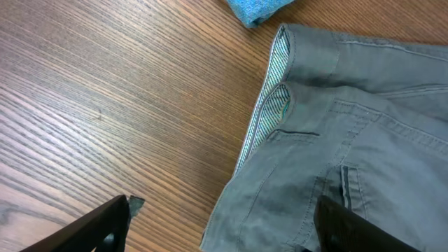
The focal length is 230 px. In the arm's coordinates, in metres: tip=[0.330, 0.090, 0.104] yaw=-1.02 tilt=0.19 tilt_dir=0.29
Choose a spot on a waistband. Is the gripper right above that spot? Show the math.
Waistband: at (269, 105)
Where the gripper would land: (217, 128)
Offset right in the image: about 0.045 m
Offset up in the image: about 0.023 m
Image right, in the arm's axes = (cos(yaw), sin(yaw)) = (cos(-1.02), sin(-1.02)) = (0.523, -0.852)
Image up, in the arm's axes = (-sin(yaw), cos(yaw)) = (0.852, 0.523)
Move = offset right * image right + offset up * image up = 0.045 * (0.523, -0.852) + 0.023 * (0.852, 0.523) = (0.043, -0.026) m
New position = tip + move = (0.330, 0.090) + (0.043, -0.026) = (0.373, 0.064) m
Distance to move = sqrt(0.043^2 + (-0.026)^2) = 0.050 m
Lined up (within 0.02 m)? 0.050 >= 0.02, so no
